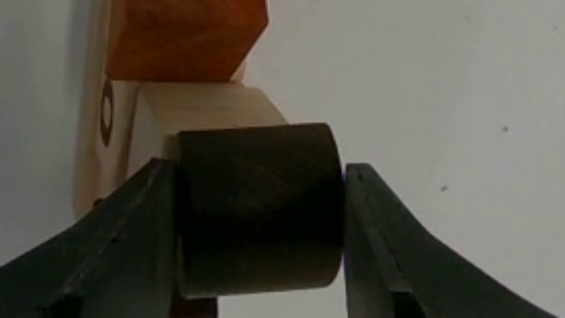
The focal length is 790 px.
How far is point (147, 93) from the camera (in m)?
0.173
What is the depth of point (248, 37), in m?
0.168
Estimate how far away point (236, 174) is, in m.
0.145
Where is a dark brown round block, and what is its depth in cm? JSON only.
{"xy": [258, 192], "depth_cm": 14.4}
